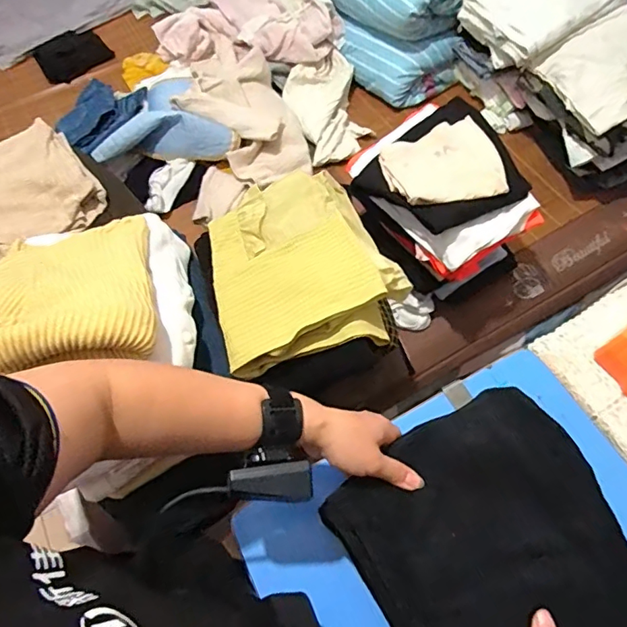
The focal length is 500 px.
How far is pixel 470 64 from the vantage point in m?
1.18

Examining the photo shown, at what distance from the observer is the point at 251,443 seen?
0.42 metres

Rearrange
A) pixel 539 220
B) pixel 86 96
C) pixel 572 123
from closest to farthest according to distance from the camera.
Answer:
pixel 539 220, pixel 572 123, pixel 86 96

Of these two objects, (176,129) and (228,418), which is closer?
(228,418)

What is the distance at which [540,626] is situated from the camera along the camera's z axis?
41.2 cm

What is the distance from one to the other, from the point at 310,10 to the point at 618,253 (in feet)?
3.19

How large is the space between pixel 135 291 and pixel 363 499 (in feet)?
1.03

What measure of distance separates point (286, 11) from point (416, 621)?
4.557 ft

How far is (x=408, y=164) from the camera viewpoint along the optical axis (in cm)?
83.7

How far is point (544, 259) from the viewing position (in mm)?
1066

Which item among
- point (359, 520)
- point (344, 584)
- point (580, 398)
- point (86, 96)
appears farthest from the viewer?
point (86, 96)

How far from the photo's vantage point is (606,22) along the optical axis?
100.3cm

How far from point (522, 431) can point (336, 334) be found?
22.4 centimetres

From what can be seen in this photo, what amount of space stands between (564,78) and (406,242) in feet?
1.61

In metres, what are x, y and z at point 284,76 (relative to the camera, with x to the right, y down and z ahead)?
(-0.081, -0.653, 1.318)

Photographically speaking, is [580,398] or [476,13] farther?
[476,13]

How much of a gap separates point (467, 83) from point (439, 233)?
0.73m

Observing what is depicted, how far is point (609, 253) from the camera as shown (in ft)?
3.47

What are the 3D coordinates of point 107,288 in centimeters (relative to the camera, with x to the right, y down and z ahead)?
(-22.1, -2.8, 52.8)

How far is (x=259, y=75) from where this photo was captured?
1.23 meters

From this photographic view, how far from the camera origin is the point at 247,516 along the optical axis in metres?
0.55

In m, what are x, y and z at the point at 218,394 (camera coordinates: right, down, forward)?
(-0.075, 0.062, 0.397)

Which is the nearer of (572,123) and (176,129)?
(572,123)
